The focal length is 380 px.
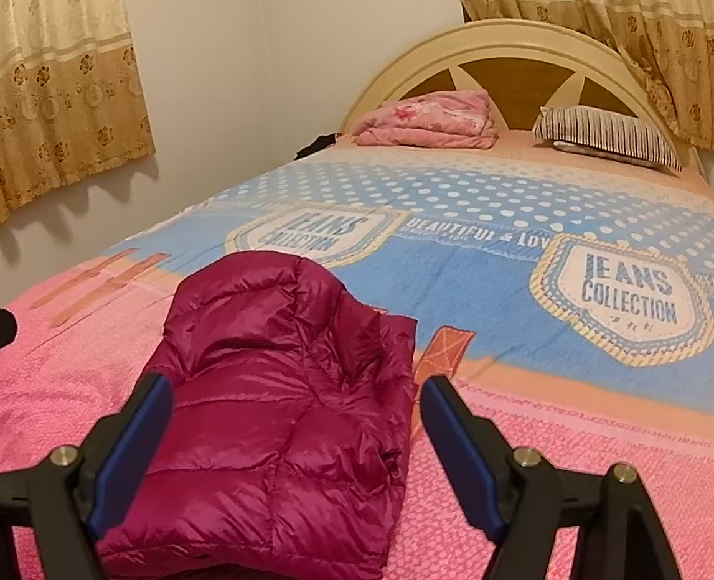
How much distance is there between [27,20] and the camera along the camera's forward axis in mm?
719

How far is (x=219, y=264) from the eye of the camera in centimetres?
35.8

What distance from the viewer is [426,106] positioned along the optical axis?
1.34 m

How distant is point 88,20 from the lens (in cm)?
94.1

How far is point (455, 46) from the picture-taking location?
1432 mm

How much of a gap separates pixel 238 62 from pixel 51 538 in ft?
7.11

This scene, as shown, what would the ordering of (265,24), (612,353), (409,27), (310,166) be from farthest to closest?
(265,24) → (409,27) → (310,166) → (612,353)

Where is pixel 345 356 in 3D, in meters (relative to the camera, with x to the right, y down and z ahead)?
(-0.009, 0.054, 0.308)

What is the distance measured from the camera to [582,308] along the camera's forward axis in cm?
44.3

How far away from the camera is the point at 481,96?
1.46 m

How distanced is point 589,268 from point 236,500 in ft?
1.89

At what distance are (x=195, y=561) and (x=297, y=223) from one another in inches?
26.13

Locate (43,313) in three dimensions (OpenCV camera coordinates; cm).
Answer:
(-53.5, 4.7, 49.9)

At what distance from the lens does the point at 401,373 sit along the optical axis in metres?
0.30

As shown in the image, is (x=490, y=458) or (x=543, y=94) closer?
(x=490, y=458)

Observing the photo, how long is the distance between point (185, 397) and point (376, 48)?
6.185 feet

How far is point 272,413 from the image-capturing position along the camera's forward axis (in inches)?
9.21

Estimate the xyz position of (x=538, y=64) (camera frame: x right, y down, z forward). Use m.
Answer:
(0.818, -0.927, 1.292)

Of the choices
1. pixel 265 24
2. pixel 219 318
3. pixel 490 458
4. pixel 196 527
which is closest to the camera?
pixel 490 458

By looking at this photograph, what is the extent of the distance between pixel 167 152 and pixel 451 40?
1.41 metres

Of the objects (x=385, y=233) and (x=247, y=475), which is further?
(x=385, y=233)

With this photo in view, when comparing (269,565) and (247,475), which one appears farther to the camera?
(247,475)

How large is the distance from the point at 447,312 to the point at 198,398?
319 millimetres
